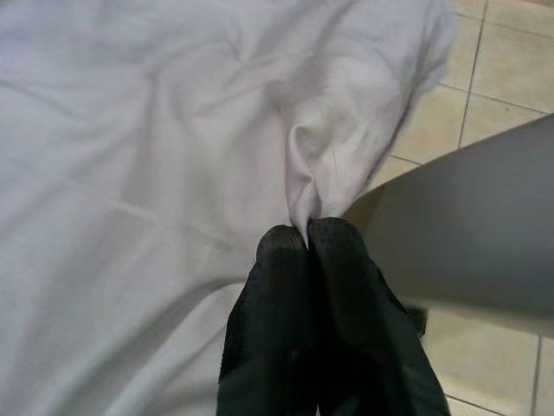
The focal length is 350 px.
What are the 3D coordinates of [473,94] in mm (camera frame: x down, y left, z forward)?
(-266, -453, 813)

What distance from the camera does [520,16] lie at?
0.860 metres

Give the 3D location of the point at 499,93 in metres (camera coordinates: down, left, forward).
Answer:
(-0.269, -0.516, 0.815)

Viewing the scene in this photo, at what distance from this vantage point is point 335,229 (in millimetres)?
82

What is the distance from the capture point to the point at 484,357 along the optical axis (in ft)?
2.137

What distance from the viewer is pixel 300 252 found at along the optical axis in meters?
0.077

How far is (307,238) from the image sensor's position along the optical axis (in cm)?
8.4

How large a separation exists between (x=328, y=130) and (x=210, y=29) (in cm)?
11.1

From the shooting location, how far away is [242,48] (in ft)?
0.588

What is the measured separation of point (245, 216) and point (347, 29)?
0.116 m

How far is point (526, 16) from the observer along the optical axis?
860 millimetres

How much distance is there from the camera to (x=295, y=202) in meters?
0.096

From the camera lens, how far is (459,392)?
2.082ft

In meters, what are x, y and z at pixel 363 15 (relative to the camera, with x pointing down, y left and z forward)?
(-0.101, -0.043, 0.183)

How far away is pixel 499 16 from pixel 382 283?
106.7 cm
